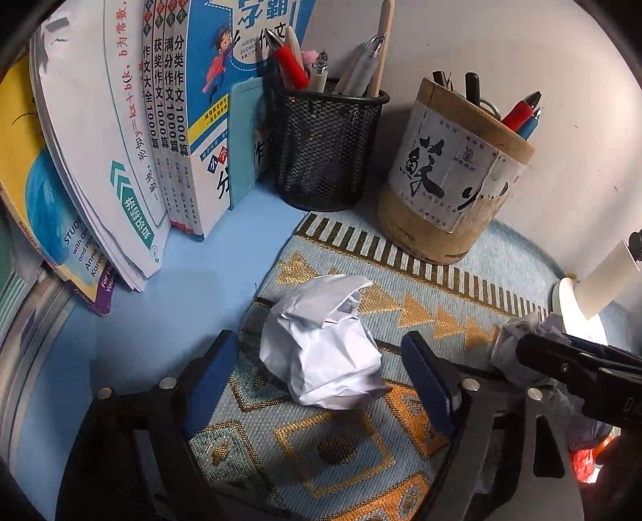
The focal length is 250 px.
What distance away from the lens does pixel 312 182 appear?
0.615 ft

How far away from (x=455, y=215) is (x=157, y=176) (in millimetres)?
194

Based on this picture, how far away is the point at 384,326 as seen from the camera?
0.14m

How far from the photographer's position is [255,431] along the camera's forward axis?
0.10 metres

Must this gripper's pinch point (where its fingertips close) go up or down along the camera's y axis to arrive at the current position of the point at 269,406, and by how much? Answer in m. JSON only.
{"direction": "down", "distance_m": 0.034}

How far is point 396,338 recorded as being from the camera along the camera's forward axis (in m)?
0.14

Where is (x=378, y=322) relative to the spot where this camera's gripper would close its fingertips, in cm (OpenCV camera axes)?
(3.7, -0.2, 1.4)

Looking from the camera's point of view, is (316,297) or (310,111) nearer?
(316,297)

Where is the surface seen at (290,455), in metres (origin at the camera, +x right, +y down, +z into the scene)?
(-0.013, 0.089, 0.092)

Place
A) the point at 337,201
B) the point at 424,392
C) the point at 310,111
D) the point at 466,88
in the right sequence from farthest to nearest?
the point at 337,201
the point at 310,111
the point at 466,88
the point at 424,392

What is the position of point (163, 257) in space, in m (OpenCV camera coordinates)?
(-0.109, -0.007, 0.149)

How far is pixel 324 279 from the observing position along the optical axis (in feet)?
0.33

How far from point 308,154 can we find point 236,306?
0.393 feet

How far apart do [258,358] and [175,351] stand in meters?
0.05

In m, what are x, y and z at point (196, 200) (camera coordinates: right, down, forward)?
(-0.075, -0.041, 0.134)

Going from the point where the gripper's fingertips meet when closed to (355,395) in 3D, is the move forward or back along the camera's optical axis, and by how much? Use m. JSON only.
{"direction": "back", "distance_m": 0.035}

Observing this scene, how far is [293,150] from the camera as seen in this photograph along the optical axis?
0.17 m

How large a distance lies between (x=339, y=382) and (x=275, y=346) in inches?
1.15

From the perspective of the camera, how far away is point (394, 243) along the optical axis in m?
0.19

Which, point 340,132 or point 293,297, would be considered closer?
point 293,297

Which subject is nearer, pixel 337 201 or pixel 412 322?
pixel 412 322

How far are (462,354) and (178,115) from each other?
217 mm

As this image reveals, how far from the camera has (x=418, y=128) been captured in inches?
5.09

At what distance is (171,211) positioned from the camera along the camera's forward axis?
0.15 meters

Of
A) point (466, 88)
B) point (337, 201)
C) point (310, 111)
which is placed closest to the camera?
point (466, 88)

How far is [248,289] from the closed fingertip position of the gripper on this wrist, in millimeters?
49

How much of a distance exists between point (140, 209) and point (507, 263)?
1.033 ft
